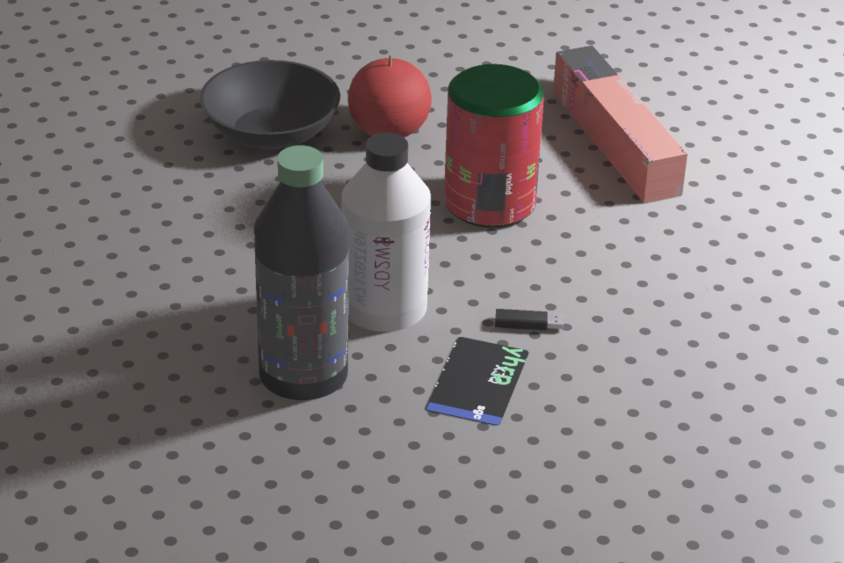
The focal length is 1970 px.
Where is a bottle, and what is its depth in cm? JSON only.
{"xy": [301, 282], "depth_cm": 131.8}
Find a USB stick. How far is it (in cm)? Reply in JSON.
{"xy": [527, 319], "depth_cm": 144.5}
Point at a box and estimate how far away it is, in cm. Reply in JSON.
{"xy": [620, 124], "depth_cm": 160.0}
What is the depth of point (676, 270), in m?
1.513
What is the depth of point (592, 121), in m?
1.646
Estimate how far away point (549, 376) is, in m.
1.409
